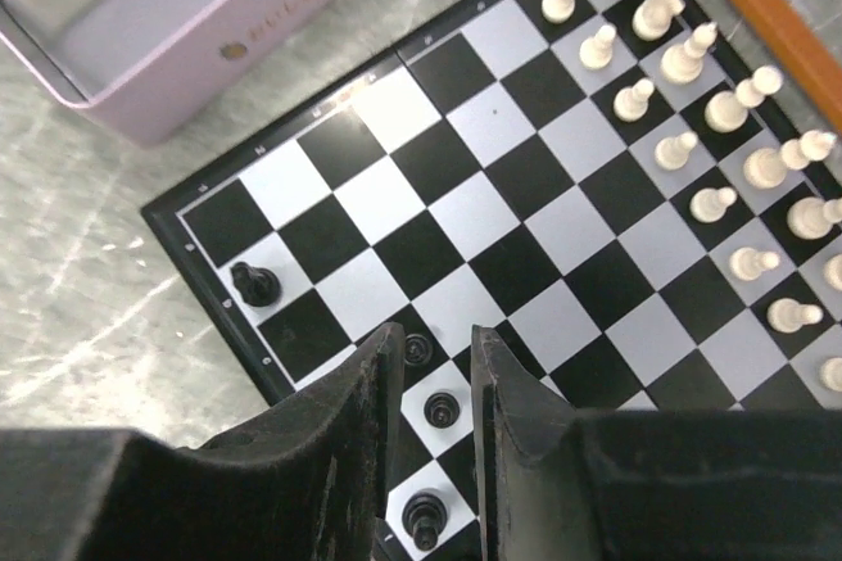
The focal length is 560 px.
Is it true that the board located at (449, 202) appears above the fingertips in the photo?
yes
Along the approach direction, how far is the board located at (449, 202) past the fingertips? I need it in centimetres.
11.2
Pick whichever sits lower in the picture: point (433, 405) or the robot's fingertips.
point (433, 405)
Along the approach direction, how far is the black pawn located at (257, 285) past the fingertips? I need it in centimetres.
6.7
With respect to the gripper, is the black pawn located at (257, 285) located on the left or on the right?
left
